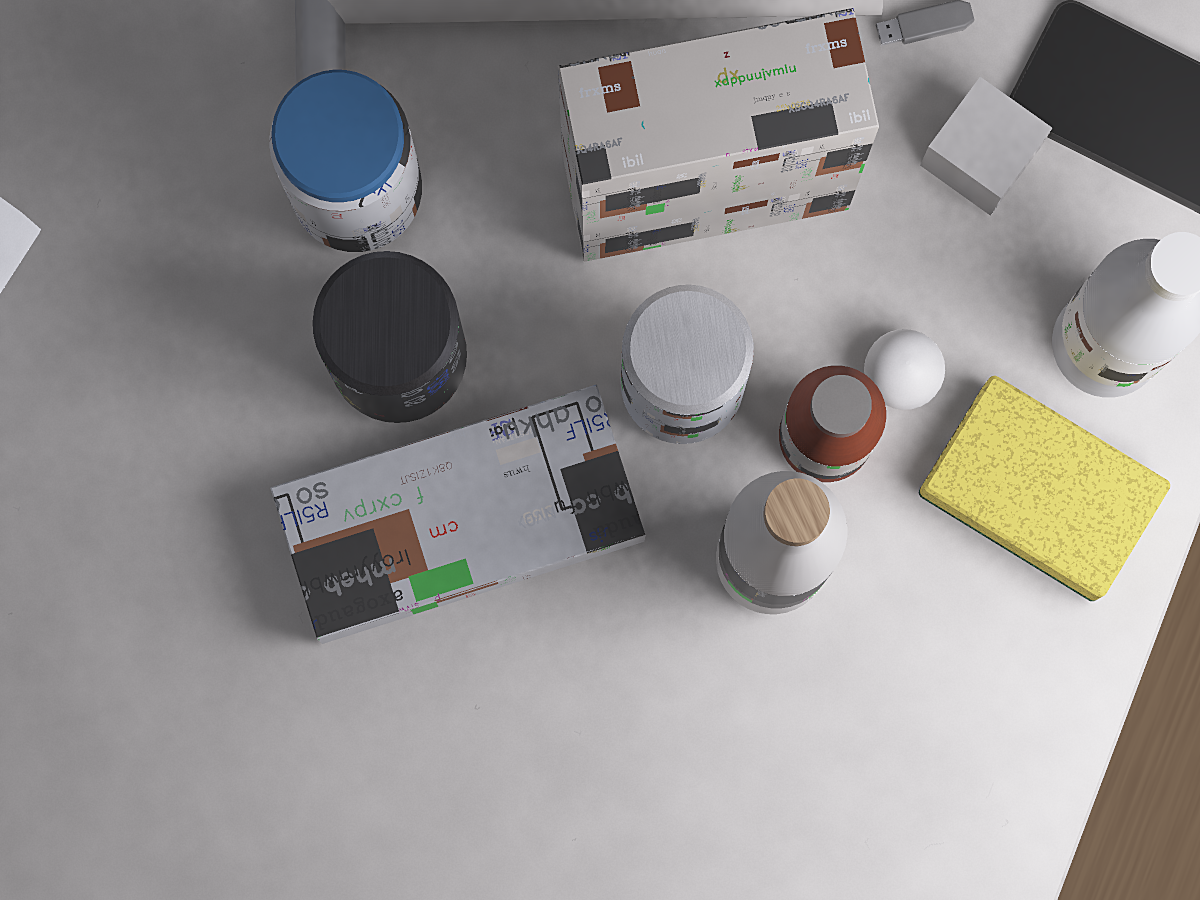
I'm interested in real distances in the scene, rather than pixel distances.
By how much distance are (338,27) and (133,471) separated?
263 millimetres

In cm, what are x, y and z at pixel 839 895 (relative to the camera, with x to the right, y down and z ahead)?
(12.6, 23.4, 174.3)

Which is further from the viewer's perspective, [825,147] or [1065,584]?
[1065,584]

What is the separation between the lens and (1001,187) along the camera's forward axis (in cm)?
174.4

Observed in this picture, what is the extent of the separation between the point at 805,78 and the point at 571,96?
0.370ft

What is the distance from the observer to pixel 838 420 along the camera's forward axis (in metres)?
1.658

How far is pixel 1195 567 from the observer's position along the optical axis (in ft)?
8.716

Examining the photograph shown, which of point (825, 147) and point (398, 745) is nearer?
point (825, 147)

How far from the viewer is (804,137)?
5.216 ft

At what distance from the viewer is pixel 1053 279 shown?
1785 millimetres

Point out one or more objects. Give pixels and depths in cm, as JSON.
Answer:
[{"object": "sponge", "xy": [1044, 489], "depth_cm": 173.8}, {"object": "can", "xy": [390, 336], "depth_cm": 167.0}]

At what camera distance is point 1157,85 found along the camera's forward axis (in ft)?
5.875

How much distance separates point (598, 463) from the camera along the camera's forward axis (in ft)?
5.696

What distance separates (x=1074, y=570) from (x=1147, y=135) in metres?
0.244

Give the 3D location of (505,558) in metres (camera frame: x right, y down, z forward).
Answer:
(-0.049, 0.057, 1.730)

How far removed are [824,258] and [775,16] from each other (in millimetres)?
134

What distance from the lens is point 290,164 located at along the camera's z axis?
1654 millimetres

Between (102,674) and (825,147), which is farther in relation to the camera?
(102,674)
